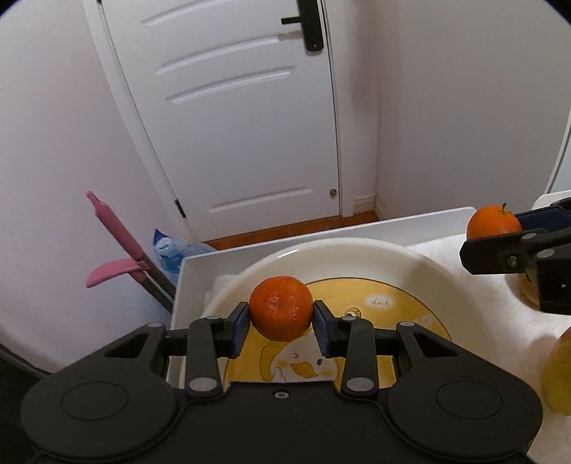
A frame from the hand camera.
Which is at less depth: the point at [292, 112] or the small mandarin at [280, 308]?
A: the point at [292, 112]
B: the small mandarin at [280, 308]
B: the small mandarin at [280, 308]
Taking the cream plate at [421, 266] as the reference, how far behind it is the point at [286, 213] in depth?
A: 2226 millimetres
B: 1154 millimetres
B: 1154 millimetres
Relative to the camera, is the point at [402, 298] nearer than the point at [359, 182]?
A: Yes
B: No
A: Yes
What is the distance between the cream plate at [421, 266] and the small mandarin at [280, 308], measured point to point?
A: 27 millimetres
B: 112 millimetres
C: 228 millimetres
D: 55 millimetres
B: 112 millimetres
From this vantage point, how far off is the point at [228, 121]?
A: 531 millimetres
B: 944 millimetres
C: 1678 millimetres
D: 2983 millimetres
B: 944 millimetres
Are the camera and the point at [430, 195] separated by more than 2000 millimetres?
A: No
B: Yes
A: No
